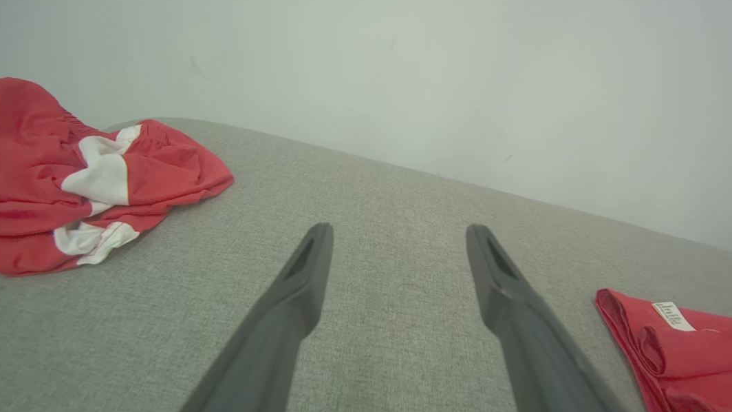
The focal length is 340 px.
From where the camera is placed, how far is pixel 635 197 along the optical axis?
2.071 ft

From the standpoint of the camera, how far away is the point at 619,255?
35.1 cm

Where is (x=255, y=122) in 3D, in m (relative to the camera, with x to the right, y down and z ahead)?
(-0.199, -0.152, 0.627)

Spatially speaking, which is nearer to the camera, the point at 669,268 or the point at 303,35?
the point at 669,268

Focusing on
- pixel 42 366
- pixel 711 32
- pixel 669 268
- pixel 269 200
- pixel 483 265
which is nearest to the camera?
pixel 483 265

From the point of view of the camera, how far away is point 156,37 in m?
0.58

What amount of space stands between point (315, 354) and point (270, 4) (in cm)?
54.4

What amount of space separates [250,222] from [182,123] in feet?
0.87

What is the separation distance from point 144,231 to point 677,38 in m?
0.77

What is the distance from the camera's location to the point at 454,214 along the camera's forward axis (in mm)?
348

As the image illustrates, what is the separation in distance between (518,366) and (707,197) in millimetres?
866

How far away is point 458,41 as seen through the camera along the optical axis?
53.8cm

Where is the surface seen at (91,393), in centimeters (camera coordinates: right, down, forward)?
(-13.2, 9.0, 15.8)

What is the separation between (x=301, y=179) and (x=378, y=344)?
0.665 ft

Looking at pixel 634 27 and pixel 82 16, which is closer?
pixel 634 27

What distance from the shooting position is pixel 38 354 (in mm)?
167

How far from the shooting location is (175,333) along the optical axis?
187mm

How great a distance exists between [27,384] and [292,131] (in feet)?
1.72

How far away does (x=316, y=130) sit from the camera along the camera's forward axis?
625mm

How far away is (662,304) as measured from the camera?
0.27 m

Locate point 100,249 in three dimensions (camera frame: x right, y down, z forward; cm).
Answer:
(-16.7, 2.7, 21.5)

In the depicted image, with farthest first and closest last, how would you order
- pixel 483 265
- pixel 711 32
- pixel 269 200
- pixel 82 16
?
pixel 82 16, pixel 711 32, pixel 269 200, pixel 483 265

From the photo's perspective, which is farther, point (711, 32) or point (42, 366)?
point (711, 32)
